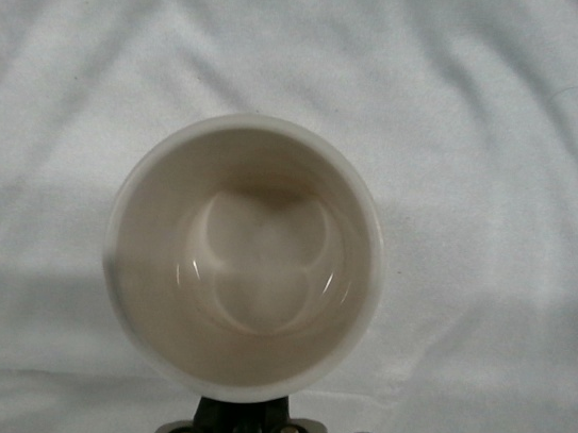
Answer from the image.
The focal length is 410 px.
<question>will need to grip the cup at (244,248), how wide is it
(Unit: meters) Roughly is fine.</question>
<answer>Around 0.10 m</answer>
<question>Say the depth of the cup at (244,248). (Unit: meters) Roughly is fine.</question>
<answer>Around 0.21 m</answer>
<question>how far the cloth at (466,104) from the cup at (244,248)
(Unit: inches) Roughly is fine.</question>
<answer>Around 6 in</answer>
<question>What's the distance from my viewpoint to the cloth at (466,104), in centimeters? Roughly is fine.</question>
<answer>Around 24 cm</answer>
